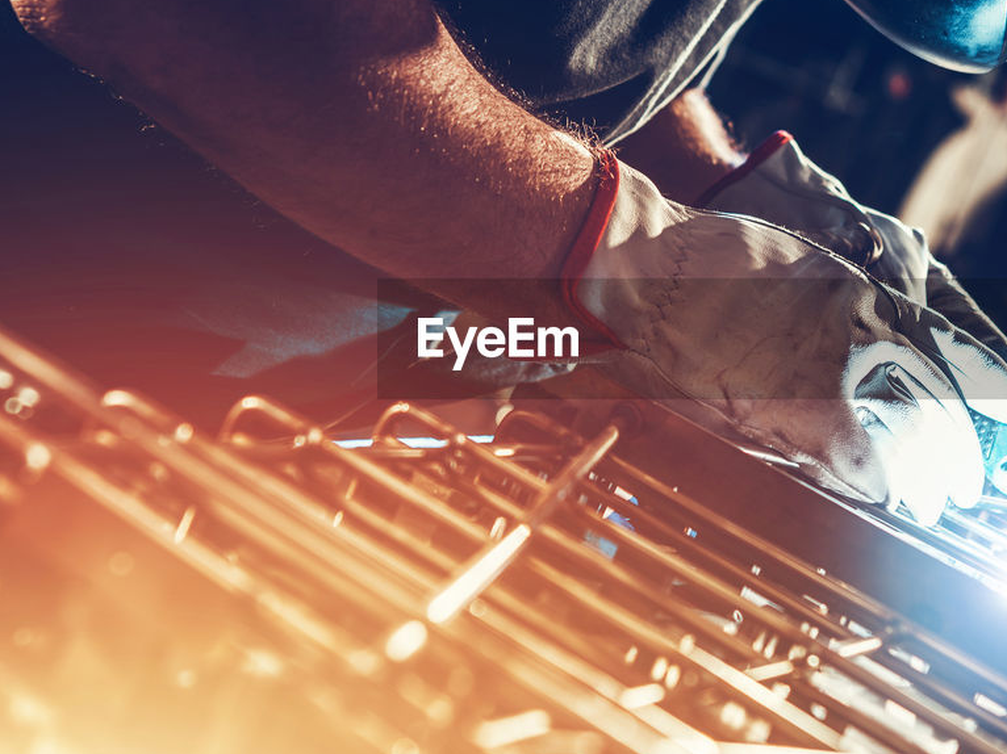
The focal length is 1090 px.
The white welding glove located at x=790, y=348 appears at a camera distance of 503 millimetres.
